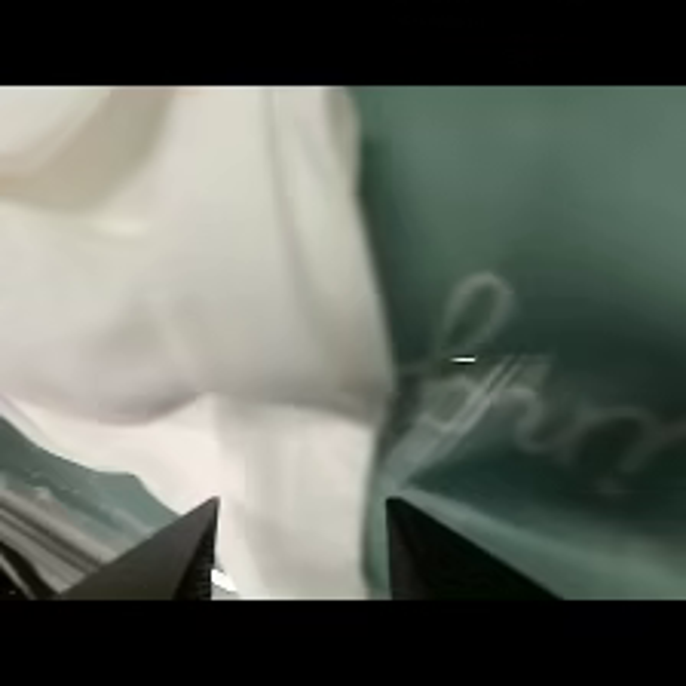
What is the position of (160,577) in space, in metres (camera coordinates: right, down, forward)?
(-0.028, 0.039, 0.141)

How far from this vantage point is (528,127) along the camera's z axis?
10.3cm

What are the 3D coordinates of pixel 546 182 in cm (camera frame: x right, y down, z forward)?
(3.8, -3.0, 10.6)

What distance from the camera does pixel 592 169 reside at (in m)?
0.10

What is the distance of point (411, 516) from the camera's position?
16.8cm

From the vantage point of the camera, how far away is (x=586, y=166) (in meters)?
0.10

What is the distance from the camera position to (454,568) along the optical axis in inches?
5.70

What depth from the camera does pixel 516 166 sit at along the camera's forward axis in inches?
4.23

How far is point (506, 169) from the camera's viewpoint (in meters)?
0.11

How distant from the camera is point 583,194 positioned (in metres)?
0.10

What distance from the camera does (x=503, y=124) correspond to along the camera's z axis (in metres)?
0.10
